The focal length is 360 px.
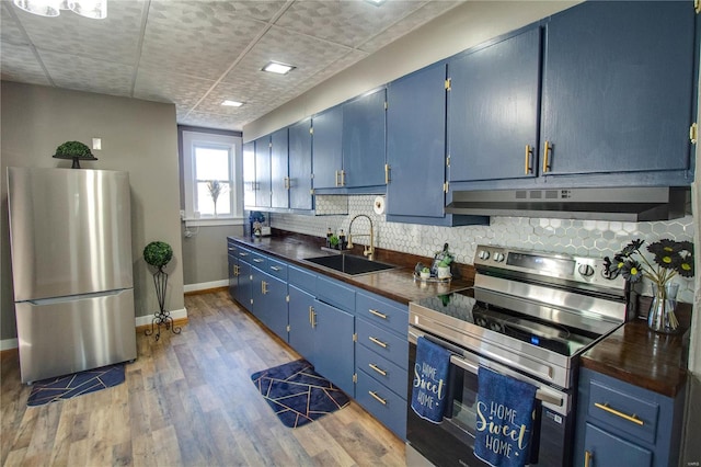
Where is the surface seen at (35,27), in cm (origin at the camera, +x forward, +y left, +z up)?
(222, 196, 128)

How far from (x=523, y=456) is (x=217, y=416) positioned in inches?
76.2

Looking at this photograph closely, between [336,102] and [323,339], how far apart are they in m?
2.02

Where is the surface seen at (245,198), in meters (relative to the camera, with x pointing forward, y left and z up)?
(5.16, 1.51, 0.50)

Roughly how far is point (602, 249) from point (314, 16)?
2018 mm

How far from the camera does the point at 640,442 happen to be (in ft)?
3.71

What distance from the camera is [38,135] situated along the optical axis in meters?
3.35

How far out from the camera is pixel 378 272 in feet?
8.61

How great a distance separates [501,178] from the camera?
179cm

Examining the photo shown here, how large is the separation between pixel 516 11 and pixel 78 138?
390 centimetres

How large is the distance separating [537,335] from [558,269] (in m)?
0.48

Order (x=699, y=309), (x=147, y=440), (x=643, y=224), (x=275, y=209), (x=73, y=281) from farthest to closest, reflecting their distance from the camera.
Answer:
(x=275, y=209) → (x=73, y=281) → (x=147, y=440) → (x=643, y=224) → (x=699, y=309)

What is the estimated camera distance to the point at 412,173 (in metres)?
2.30

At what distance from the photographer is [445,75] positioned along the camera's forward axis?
6.77 ft

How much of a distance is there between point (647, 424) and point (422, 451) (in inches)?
42.2

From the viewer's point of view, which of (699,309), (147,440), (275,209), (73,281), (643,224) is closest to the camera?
(699,309)

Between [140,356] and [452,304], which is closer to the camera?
[452,304]

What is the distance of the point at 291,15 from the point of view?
2.11 m

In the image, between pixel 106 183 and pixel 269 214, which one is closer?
pixel 106 183

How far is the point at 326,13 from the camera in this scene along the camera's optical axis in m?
2.09

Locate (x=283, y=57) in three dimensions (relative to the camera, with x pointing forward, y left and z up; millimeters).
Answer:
(2734, 516, 1347)

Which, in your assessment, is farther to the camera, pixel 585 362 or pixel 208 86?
pixel 208 86

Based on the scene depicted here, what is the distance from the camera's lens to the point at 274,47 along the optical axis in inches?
100
